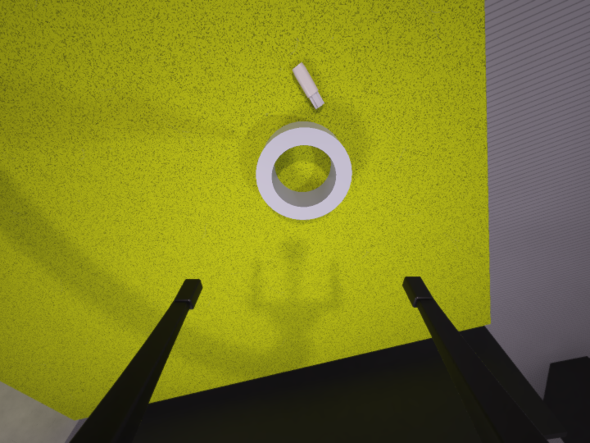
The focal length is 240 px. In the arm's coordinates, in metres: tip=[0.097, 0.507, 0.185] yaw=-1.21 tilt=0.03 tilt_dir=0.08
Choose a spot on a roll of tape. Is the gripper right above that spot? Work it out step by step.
Roll of tape: pixel (314, 198)
Spot straight below the gripper: (297, 160)
Offset right in the image ~ 0.020 m
Offset up in the image ~ -0.043 m
Image right, in the arm's axes = (cos(yaw), sin(yaw)) = (cos(-1.21), sin(-1.21)) = (0.353, -0.936)
Image up, in the arm's axes = (-sin(yaw), cos(yaw)) = (0.936, 0.353)
Move = offset right * image right + offset up * image up = 0.020 * (0.353, -0.936) + (-0.043) * (0.936, 0.353) = (-0.033, -0.034) m
Target = tip + move = (0.097, 0.507) + (-0.033, -0.034) = (0.064, 0.473) m
Length of the move = sqrt((-0.033)**2 + (-0.034)**2) = 0.047 m
Lined up (within 0.02 m)? 0.047 >= 0.02, so no
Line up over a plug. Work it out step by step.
Plug: pixel (307, 84)
Spot straight below the gripper: (297, 160)
Offset right in the image ~ 0.013 m
Offset up in the image ~ 0.088 m
Image right, in the arm's axes = (cos(yaw), sin(yaw)) = (cos(-1.21), sin(-1.21)) = (0.353, -0.936)
Image up, in the arm's axes = (-sin(yaw), cos(yaw)) = (0.936, 0.353)
Move = offset right * image right + offset up * image up = 0.013 * (0.353, -0.936) + 0.088 * (0.936, 0.353) = (0.087, 0.019) m
Target = tip + move = (0.097, 0.507) + (0.087, 0.019) = (0.184, 0.526) m
Length of the move = sqrt(0.087**2 + 0.019**2) = 0.089 m
Lined up to begin with (within 0.02 m)? 0.089 >= 0.02, so no
